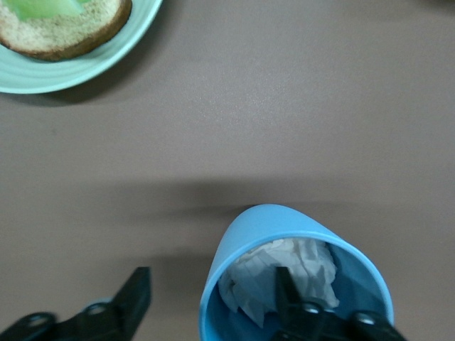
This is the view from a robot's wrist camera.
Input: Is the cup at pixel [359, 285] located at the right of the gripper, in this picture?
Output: yes
